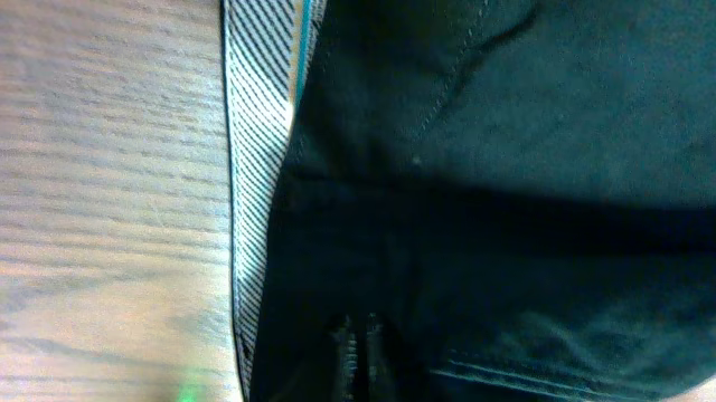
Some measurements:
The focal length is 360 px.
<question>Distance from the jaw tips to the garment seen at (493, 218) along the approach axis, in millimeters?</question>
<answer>Roughly 58mm.</answer>
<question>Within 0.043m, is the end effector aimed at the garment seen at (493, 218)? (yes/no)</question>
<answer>No.</answer>
